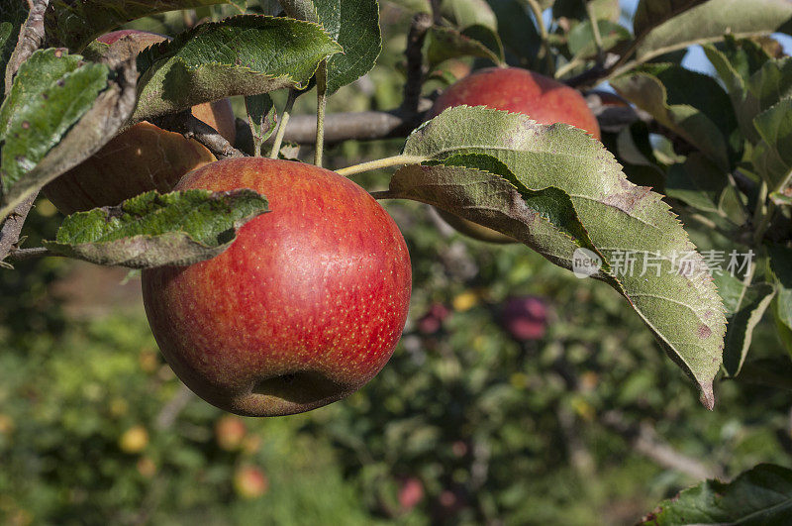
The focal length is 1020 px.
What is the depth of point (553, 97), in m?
0.39
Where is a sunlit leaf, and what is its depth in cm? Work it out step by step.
Location: (593, 207)
Endpoints: (430, 121), (724, 323)
Span in the image = √((724 - 430)² + (323 - 121)²) = 357 px
Actual span ≈ 10.1 cm
Depth = focal length · actual span / span in the image = 1020 · 10.1 / 357 = 28.9 cm
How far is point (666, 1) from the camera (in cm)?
40.6
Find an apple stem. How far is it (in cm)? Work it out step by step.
Location: (321, 110)
Endpoints: (319, 166), (323, 60)
Span in the image = √((323 - 319)² + (166 - 60)²) = 106 px
Actual span ≈ 3.2 cm
Depth = focal length · actual span / span in the image = 1020 · 3.2 / 106 = 30.8 cm
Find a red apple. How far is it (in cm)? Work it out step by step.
Location: (285, 294)
Endpoints: (192, 387), (376, 203)
Span in the image = √((376 - 192)² + (387 - 203)²) = 260 px
Actual span ≈ 7.2 cm
Depth = focal length · actual span / span in the image = 1020 · 7.2 / 260 = 28.2 cm
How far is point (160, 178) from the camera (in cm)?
31.6
